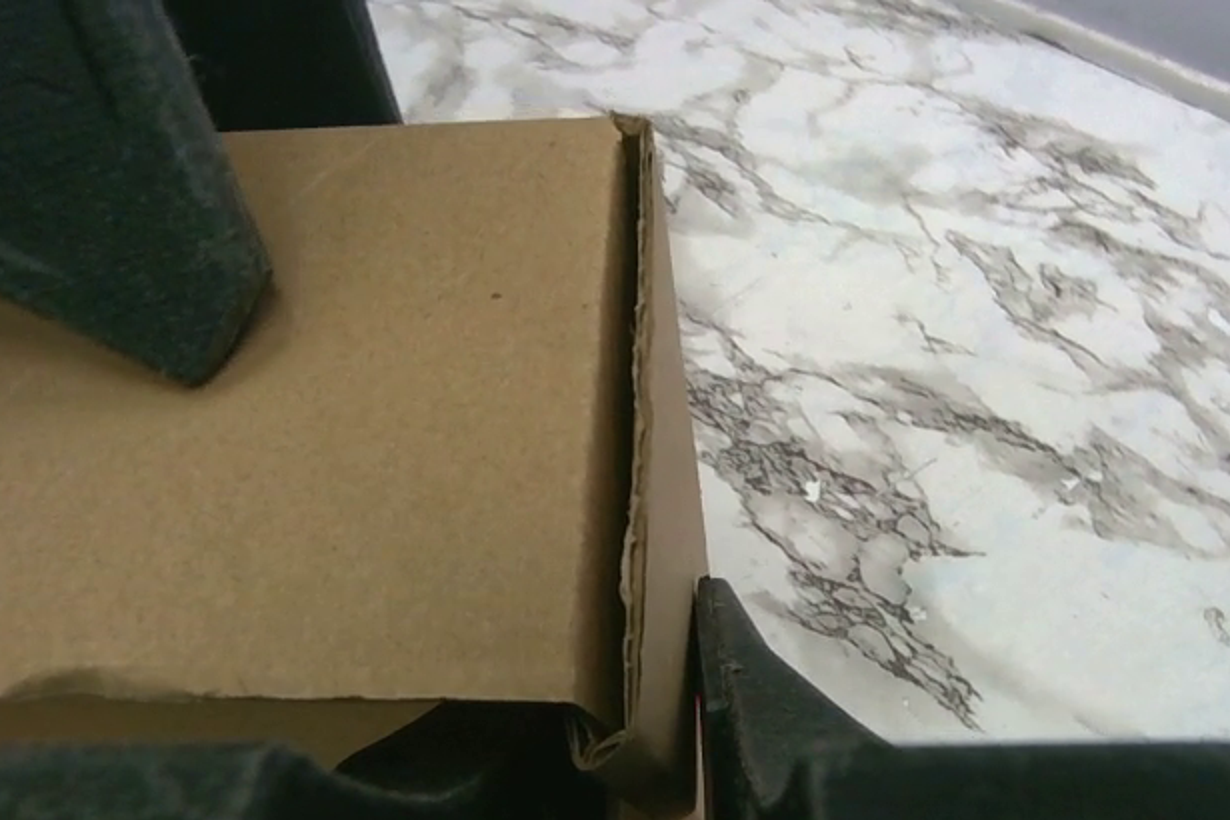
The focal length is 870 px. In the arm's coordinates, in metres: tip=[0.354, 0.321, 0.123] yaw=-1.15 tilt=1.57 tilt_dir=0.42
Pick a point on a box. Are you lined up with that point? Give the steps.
Box: at (335, 541)
Spot straight below the gripper: (660, 595)
Gap right in the image ~ -0.018 m
Gap up in the image ~ -0.043 m (as if seen from straight overhead; perspective puts the point's pixel above the landing spot)
Image right, in the arm's axes = (cos(yaw), sin(yaw)) = (cos(-1.15), sin(-1.15)) = (0.408, -0.913)
Image up, in the arm's axes = (-sin(yaw), cos(yaw)) = (0.913, 0.408)
Move = gap right * image right + gap up * image up = -0.018 * (0.408, -0.913) + (-0.043) * (0.913, 0.408) = (-0.047, -0.001) m
Goal = tip + move = (0.354, 0.321) + (-0.047, -0.001) = (0.307, 0.320) m
Length of the move = sqrt((-0.047)**2 + (-0.001)**2) = 0.047 m
Lined up (within 0.02 m)? 0.047 >= 0.02, so no
